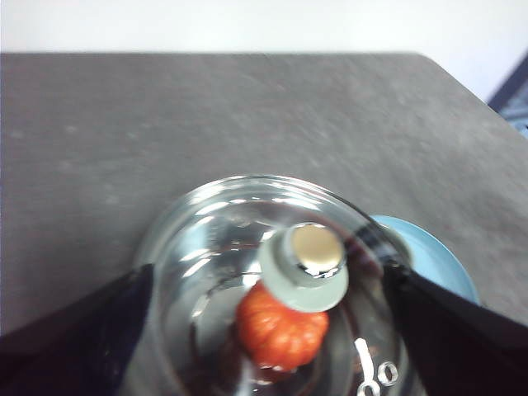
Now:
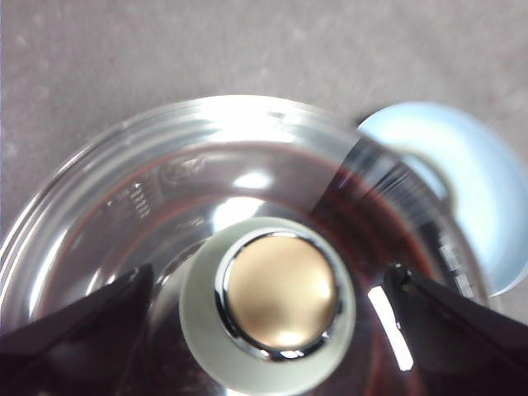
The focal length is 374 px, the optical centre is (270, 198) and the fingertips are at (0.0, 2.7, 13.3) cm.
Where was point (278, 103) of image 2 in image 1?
[311, 185]
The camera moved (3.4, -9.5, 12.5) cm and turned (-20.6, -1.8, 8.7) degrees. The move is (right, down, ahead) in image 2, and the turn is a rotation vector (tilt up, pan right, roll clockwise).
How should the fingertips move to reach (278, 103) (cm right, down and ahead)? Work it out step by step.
Match in image 1: (311, 185)
Lens distortion: small
With the camera's turn undone = (311, 185) rotated by (20.6, 1.8, -8.7) degrees = (313, 35)
Parallax in y = 35 − 103 = -68 px
Pixels from centre = 35 − 198 = -163 px
Depth = (focal length × move down − pixels from centre × move ahead) / parallax = (374 × (-9.5) − (-163) × 12.5) / (-68) = (-3553 − (-2037.5)) / (-68) = -1515.5 / (-68) = 22.3 cm
Right of the camera = (x − centre x) × depth / focal length = (278 − 270) × 22.3 / 374 = 0.5 cm
Down from the camera = (y − centre y) × depth / focal length = (103 − 198) × 22.3 / 374 = -5.7 cm
From the fingertips = (right, down, depth) − fingertips = (0.5, -5.7, 22.3) − (0.0, 2.7, 13.3) = (0.5, -8.4, 9.0) cm
Between the fingers? no
